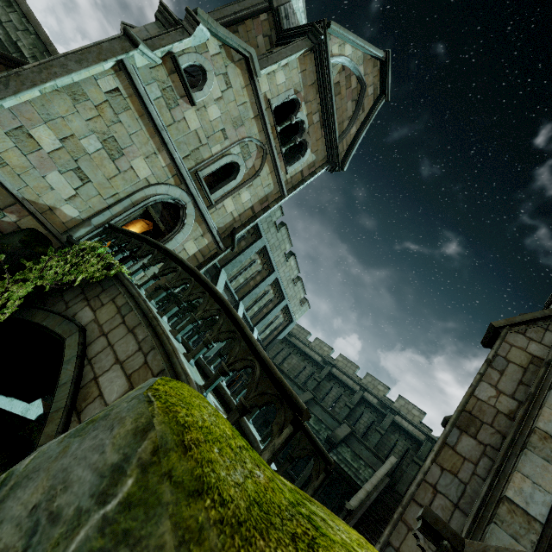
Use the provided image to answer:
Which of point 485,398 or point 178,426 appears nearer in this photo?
point 178,426

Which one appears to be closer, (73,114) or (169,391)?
(169,391)

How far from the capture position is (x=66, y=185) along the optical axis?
27.1 ft

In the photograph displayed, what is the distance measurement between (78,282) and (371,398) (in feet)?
76.4

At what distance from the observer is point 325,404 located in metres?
24.0

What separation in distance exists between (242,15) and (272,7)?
5.38 ft

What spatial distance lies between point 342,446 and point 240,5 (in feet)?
81.1

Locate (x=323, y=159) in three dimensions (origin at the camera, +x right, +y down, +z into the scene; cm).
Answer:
(266, -660, 1559)

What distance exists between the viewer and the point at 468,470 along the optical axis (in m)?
4.82

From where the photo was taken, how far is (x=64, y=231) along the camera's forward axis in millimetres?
8664

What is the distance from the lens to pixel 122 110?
847 cm

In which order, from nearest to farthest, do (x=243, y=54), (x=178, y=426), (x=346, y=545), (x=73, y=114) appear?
(x=178, y=426), (x=346, y=545), (x=73, y=114), (x=243, y=54)

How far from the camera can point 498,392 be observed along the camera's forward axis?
551 centimetres

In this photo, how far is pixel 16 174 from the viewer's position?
7.46 metres

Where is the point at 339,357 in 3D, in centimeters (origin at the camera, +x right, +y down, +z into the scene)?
(607, 780, 2642)

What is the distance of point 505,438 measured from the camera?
4992mm

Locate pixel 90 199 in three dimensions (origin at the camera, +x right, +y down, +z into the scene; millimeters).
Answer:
(-5907, -2437, 8812)

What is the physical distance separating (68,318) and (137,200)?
531 cm

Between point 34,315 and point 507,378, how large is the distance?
33.8 ft

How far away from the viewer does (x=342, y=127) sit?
51.2 ft

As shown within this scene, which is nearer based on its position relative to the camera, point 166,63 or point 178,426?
point 178,426

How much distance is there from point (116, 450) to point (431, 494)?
19.6ft

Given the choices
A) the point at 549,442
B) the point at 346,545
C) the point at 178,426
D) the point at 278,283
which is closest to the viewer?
the point at 178,426
